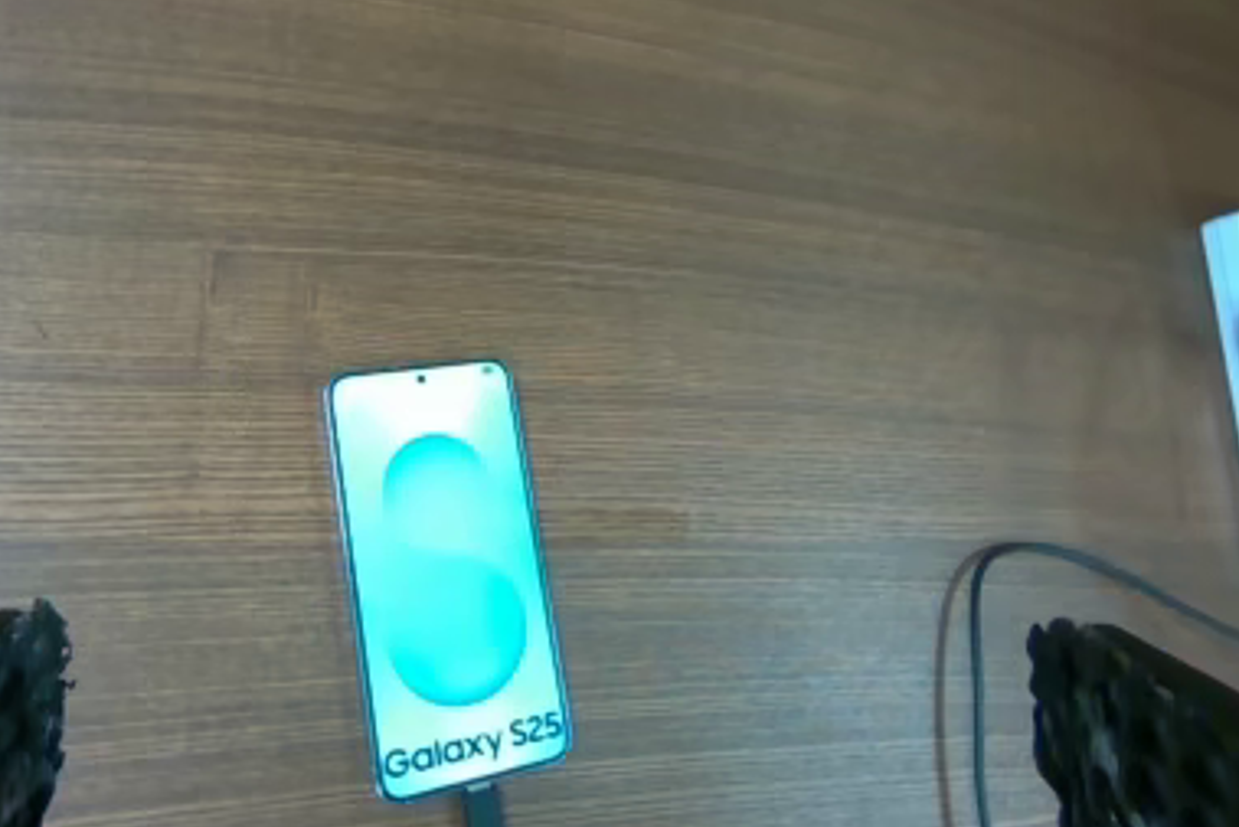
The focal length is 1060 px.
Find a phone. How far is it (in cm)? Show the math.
Position in the image: (469, 707)
Endpoints: (416, 371), (477, 778)
Apparent span = √((477 - 416)² + (778 - 371)²) = 412 px
Real span ≈ 14.2 cm
Depth = focal length × real span / apparent span = 1060 × 14.2 / 412 = 36.5 cm
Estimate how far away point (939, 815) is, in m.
0.433
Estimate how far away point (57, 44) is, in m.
0.379
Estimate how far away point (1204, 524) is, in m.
0.535
